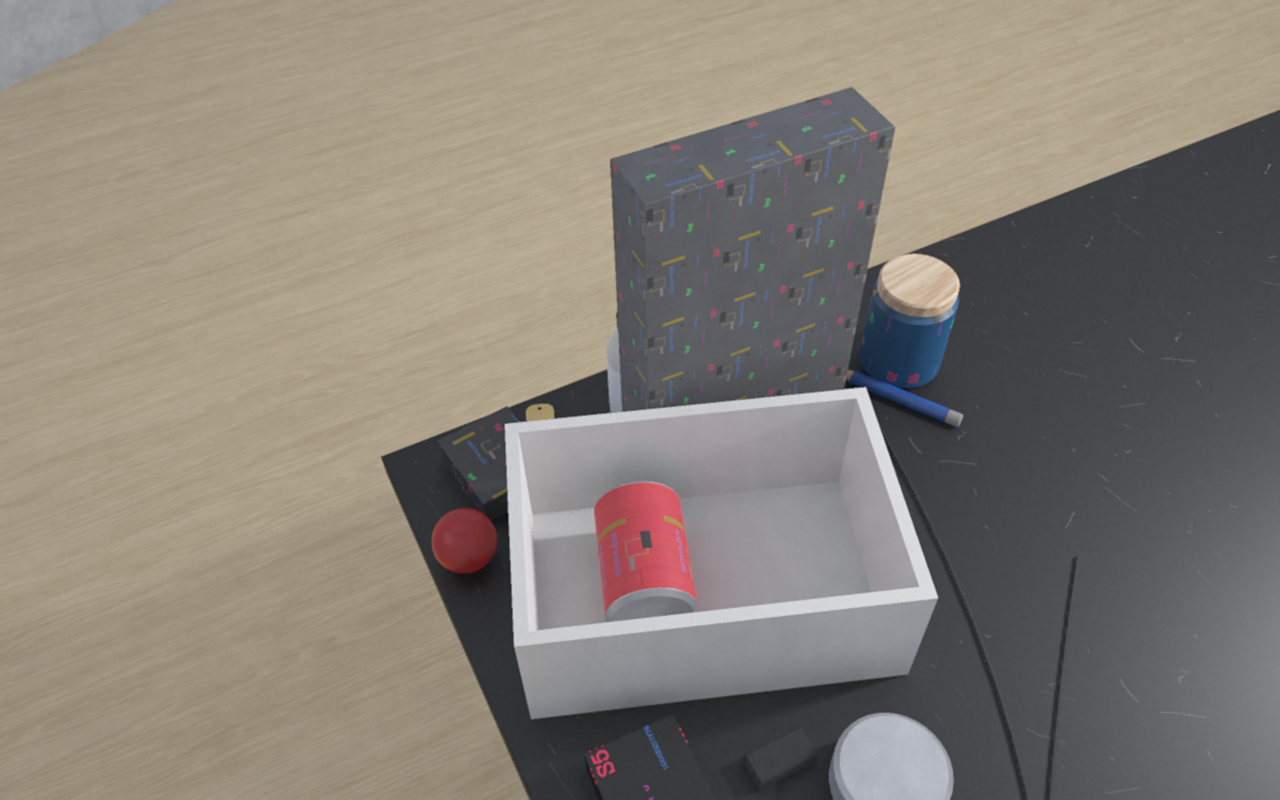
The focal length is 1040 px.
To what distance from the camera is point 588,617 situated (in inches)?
34.08

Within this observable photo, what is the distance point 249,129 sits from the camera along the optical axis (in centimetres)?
260.6

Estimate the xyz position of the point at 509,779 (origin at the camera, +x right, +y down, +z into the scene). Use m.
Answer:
(-0.192, 0.557, 1.533)

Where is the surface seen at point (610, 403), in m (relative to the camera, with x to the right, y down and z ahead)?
(-0.028, 0.003, 0.990)

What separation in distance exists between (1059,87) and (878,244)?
0.806m

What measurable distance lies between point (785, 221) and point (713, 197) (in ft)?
0.252

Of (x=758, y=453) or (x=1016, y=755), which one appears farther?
(x=758, y=453)

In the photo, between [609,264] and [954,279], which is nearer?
[954,279]

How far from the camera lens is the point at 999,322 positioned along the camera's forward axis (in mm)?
1083

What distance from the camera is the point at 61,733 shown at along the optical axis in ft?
5.221

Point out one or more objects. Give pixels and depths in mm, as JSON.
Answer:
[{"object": "can", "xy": [643, 553], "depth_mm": 818}, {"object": "marker", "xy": [904, 398], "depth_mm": 1003}]

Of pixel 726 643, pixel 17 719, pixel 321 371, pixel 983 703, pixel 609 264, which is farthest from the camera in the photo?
pixel 609 264

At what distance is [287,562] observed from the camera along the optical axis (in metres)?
1.782

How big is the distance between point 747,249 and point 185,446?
1506 millimetres

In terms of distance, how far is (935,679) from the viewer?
32.59 inches

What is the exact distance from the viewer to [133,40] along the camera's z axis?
288.9 centimetres

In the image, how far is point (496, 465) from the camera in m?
0.935

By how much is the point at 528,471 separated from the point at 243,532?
3.694 feet
